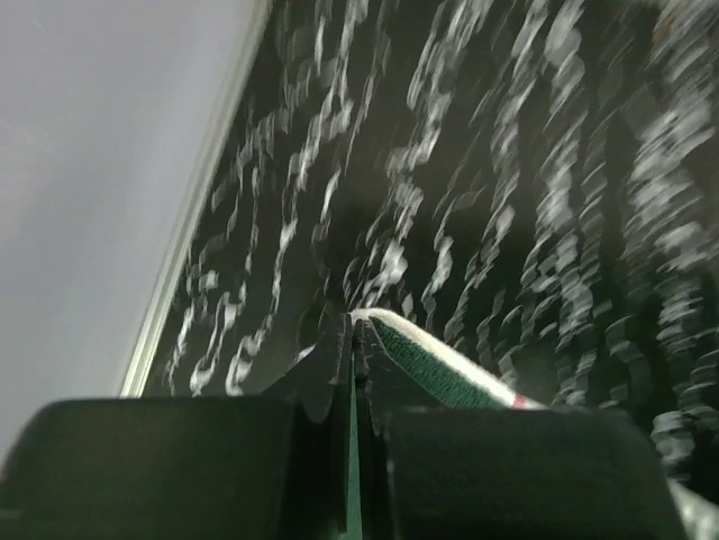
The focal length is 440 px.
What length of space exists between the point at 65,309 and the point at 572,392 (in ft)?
1.645

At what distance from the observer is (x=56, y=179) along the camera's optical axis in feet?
1.224

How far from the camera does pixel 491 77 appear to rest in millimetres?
522

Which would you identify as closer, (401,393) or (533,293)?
(401,393)

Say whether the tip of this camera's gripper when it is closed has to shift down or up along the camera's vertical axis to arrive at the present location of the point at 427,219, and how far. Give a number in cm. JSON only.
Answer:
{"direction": "up", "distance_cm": 8.0}

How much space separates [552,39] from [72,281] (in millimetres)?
596

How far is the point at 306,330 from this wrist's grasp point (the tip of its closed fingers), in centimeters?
33.2

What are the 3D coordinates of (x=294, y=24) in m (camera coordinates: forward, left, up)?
(0.565, 0.086, 0.325)

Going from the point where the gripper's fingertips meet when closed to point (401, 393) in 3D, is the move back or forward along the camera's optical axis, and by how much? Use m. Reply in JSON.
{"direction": "back", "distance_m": 0.064}

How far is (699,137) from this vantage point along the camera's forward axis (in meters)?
0.482

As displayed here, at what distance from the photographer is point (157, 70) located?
1.505 ft

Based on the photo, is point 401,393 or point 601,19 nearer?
point 401,393

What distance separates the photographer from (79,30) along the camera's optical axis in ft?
1.187

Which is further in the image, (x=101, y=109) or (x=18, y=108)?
(x=101, y=109)

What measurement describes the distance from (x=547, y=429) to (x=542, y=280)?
464 mm

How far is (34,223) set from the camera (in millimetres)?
363

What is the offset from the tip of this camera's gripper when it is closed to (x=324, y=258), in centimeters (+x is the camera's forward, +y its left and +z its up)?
(34.1, 3.9, 3.7)

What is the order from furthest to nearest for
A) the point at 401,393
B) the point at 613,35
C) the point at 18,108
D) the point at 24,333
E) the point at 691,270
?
the point at 613,35 → the point at 691,270 → the point at 24,333 → the point at 18,108 → the point at 401,393

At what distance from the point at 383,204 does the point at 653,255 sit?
0.292 metres

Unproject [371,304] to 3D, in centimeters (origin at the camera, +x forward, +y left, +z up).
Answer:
(47.3, -1.1, -3.2)

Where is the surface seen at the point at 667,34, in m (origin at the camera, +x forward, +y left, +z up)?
(0.514, -0.363, 0.284)

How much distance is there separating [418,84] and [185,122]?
0.283 m

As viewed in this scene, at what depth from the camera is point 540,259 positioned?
0.468m

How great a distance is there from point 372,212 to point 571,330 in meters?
0.245

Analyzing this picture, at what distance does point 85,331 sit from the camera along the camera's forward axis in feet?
1.463

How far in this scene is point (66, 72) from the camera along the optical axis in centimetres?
35.9

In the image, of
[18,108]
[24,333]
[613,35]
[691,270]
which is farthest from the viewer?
[613,35]
